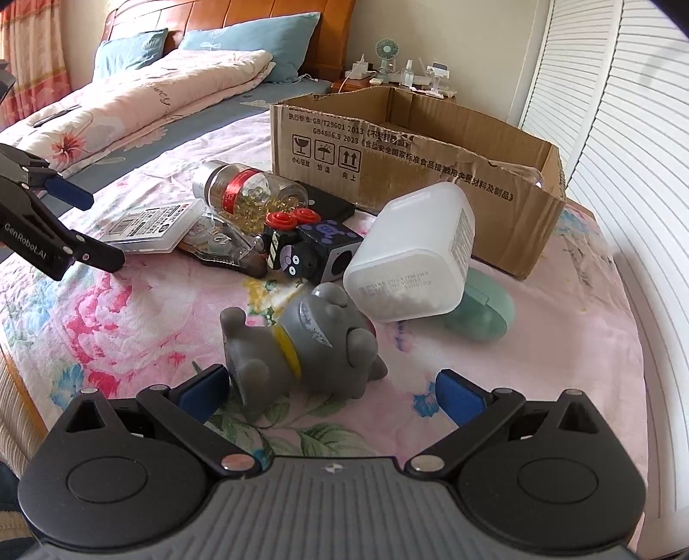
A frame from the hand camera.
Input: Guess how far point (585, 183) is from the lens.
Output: Roughly 524 mm
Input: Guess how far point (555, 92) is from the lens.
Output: Roughly 755 mm
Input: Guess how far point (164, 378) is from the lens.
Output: Roughly 148 mm
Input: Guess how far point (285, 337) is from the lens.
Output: Roughly 130 mm
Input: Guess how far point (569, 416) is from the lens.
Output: Roughly 69 mm
